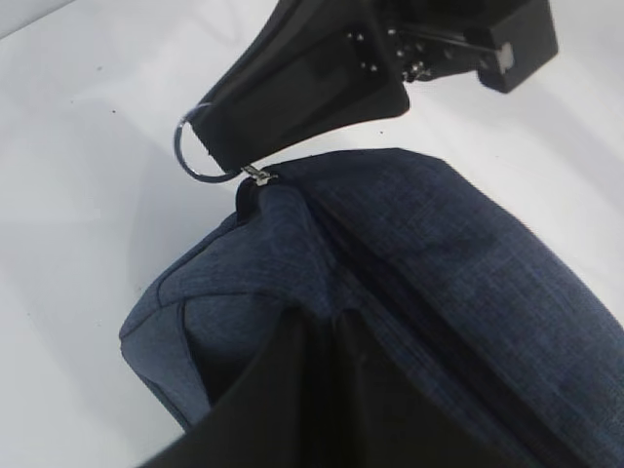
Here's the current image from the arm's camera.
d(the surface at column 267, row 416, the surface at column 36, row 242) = 10.7 inches
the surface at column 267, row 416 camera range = 2.9 inches
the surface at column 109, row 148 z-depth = 12.7 inches
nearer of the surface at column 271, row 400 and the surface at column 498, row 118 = the surface at column 271, row 400
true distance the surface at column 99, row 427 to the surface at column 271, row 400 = 9.4 inches
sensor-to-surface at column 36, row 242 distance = 11.5 inches
